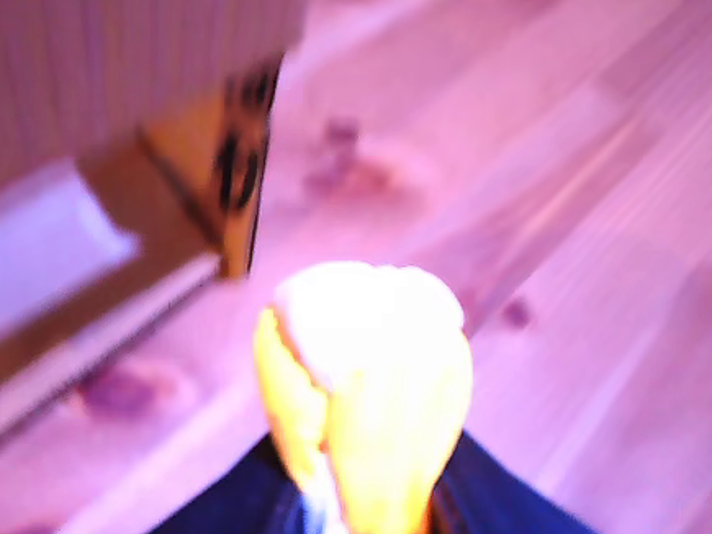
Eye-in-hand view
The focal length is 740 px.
Distance of the point at (639, 262) from the lens in cm? Format: JSON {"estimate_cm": 31.7}
Does the point at (264, 159) or the point at (532, 362) sit farther from the camera? Format: JSON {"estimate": "point at (532, 362)"}
camera to the point at (706, 421) distance pls
I need it in cm. Format: JSON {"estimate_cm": 27.9}
If I drew a straight line from the point at (36, 444) to the point at (321, 418), how long would it be in cm? Format: JSON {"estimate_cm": 16.3}
the point at (36, 444) further from lens than the point at (321, 418)
Format: JSON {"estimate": true}
In this picture, how far from the camera is the point at (64, 416) in cm? Format: JSON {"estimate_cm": 22.9}
